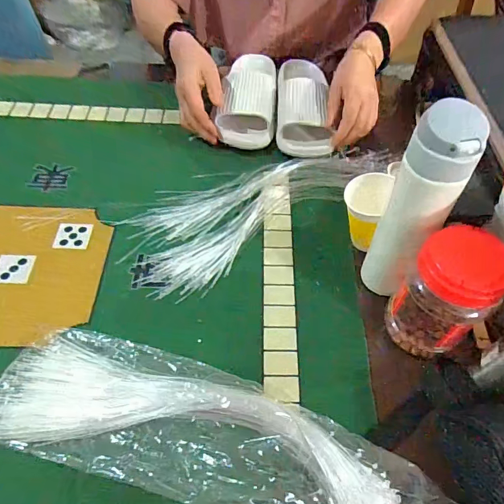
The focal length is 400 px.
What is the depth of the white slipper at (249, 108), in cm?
67.1
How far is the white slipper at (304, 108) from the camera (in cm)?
66.6
